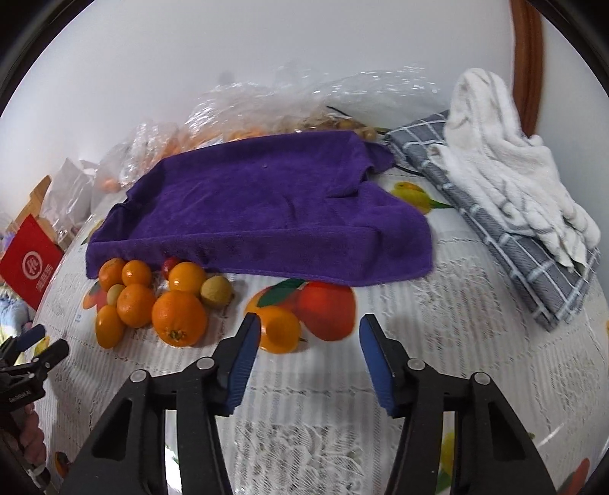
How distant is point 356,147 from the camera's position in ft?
0.839

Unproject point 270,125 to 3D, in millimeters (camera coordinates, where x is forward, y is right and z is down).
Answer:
(340, -64, -221)

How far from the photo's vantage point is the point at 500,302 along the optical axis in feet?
0.471

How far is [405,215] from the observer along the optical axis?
0.165m

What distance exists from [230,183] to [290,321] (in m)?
0.220

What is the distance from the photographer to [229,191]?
273 mm

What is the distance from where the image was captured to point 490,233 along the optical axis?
6.65 inches

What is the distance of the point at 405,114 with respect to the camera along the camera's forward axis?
0.991 ft

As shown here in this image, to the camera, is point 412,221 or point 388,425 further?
point 412,221

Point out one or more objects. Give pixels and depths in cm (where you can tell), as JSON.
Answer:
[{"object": "grey checked cloth", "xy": [506, 244], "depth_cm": 15.1}, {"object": "white towel", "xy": [506, 160]}, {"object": "purple towel", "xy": [267, 206], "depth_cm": 24.2}]

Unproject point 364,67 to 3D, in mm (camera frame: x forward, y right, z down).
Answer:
(304, 98, -339)

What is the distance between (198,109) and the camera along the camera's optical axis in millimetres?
331

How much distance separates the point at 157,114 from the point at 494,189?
2.039 feet

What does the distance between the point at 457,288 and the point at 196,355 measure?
0.209 m

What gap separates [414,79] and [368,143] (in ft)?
0.419

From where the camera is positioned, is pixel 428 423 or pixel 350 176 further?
pixel 350 176

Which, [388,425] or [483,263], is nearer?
[388,425]

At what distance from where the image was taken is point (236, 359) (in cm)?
8.0
